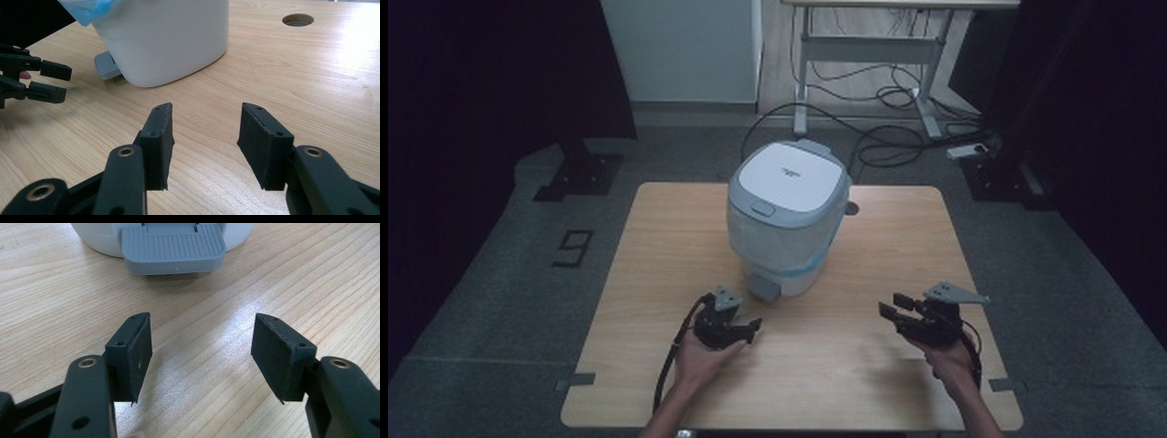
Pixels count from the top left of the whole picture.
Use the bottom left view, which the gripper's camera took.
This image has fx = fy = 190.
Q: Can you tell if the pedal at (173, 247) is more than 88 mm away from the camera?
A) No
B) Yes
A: B
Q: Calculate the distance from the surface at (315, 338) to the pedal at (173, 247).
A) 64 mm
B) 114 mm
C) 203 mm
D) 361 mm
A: B
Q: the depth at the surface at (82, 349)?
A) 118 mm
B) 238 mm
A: A
